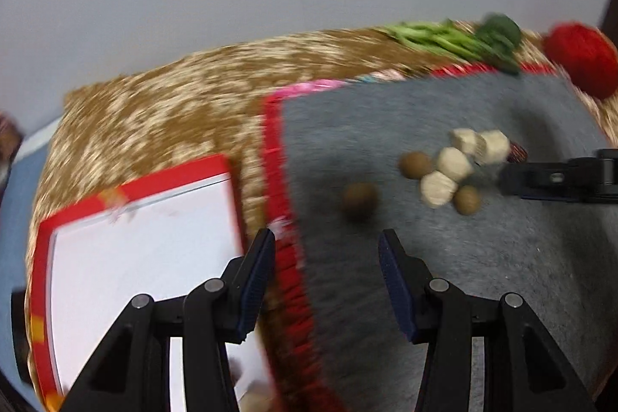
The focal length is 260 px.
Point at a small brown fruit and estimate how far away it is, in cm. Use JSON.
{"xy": [361, 196], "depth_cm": 16.3}
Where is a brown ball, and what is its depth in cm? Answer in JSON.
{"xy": [413, 163], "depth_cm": 18.0}
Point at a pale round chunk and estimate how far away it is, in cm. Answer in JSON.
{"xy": [437, 188], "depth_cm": 17.5}
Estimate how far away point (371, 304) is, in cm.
14.0
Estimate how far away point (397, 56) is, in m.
0.278
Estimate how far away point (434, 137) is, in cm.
21.3
